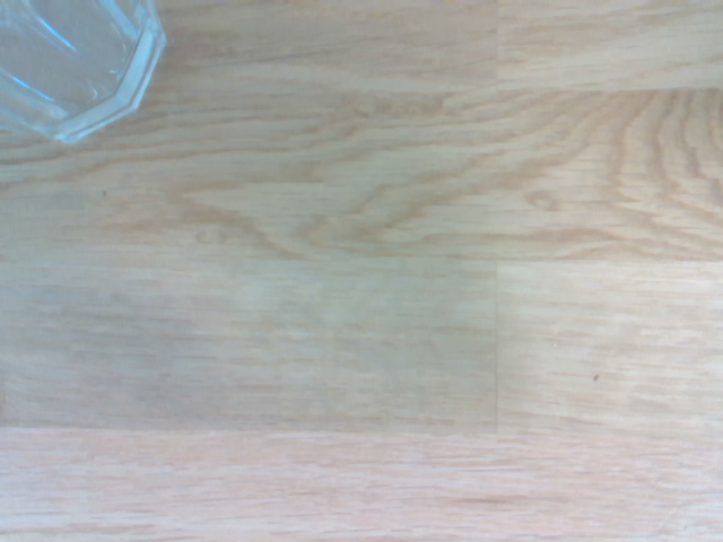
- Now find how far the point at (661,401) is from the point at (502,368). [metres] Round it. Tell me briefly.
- The distance separating the point at (502,368) and the point at (661,401) is roughly 0.05 metres.
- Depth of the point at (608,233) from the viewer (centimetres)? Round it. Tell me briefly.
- The point at (608,233) is at a depth of 20 centimetres.
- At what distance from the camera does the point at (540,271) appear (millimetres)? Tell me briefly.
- The z-distance from the camera to the point at (540,271) is 200 millimetres.
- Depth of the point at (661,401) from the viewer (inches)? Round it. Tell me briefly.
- The point at (661,401) lies at roughly 8 inches from the camera.
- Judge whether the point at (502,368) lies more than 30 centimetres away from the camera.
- No.
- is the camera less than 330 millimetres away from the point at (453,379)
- Yes.
